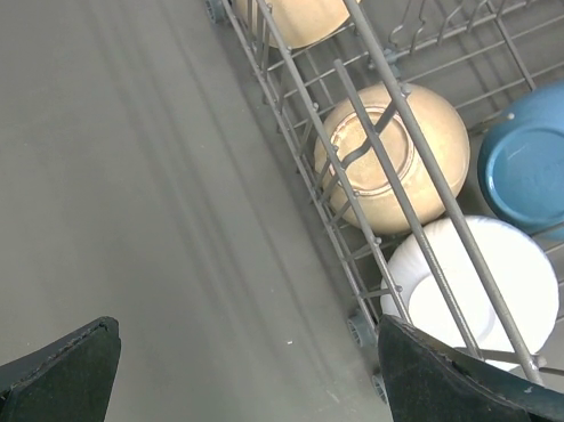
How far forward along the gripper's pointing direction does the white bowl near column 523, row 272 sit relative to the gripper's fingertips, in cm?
About 10.0 cm

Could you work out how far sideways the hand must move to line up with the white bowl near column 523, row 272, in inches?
6.9 in to the right

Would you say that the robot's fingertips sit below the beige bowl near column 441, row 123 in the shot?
Yes

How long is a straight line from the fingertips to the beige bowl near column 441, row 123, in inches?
About 9.3 in

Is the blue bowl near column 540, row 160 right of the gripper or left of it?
Right

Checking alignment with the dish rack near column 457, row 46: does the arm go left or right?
Right

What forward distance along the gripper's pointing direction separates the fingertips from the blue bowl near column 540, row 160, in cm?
About 16.9 cm

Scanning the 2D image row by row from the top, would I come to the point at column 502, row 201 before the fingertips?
Yes

